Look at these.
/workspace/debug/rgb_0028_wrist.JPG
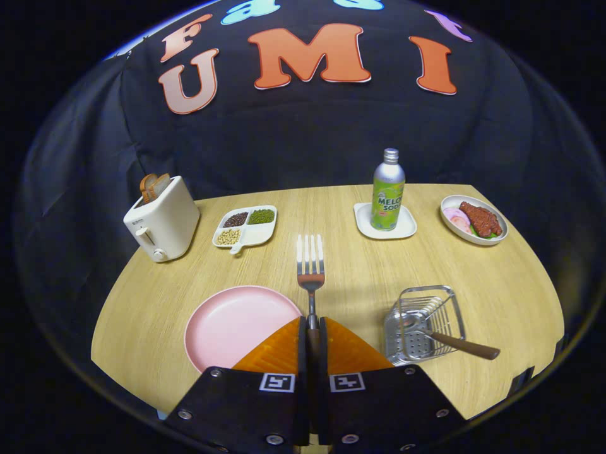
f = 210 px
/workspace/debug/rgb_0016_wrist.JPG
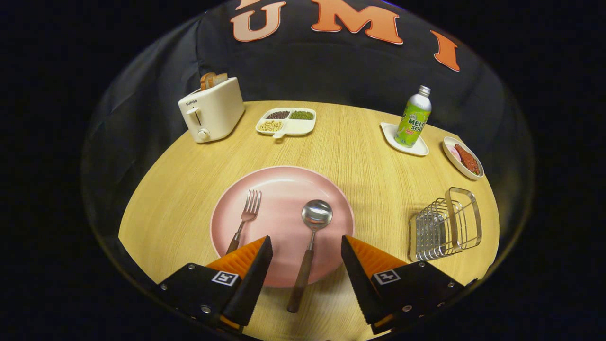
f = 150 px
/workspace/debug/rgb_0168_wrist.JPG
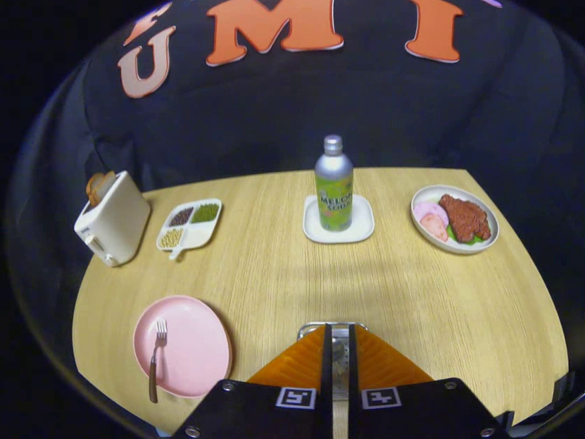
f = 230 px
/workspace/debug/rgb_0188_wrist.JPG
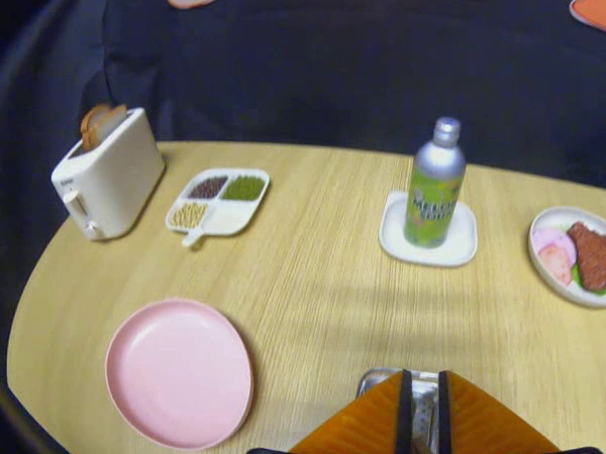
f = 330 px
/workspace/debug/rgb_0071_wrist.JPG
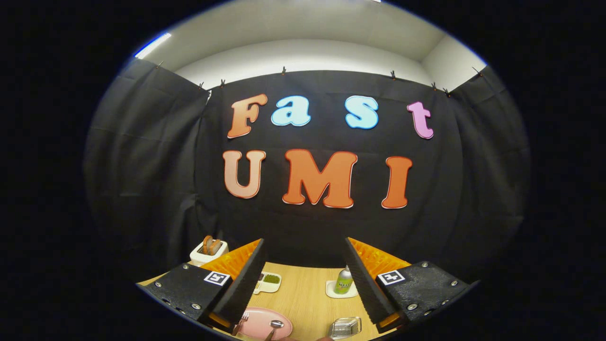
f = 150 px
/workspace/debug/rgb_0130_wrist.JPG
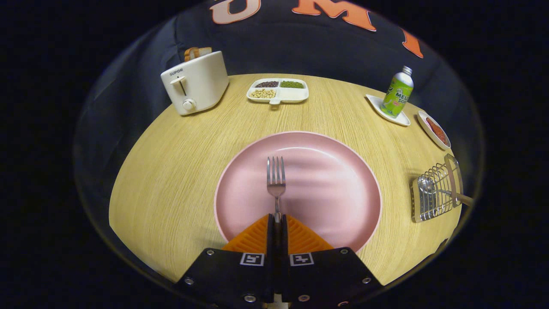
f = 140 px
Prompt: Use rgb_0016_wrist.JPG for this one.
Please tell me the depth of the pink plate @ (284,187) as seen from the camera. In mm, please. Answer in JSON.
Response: {"answer_mm": 258}

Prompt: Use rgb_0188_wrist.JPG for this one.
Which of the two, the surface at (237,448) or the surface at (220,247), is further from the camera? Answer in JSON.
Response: {"answer": "surface at (220,247)"}

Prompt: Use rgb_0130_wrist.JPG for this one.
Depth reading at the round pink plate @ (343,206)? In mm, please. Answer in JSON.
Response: {"answer_mm": 159}

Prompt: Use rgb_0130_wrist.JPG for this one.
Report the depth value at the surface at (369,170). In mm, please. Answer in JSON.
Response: {"answer_mm": 160}

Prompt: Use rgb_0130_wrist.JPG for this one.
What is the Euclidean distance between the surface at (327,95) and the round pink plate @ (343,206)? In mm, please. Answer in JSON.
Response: {"answer_mm": 333}

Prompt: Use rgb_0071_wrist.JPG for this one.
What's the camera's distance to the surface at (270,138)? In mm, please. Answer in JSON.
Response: {"answer_mm": 796}

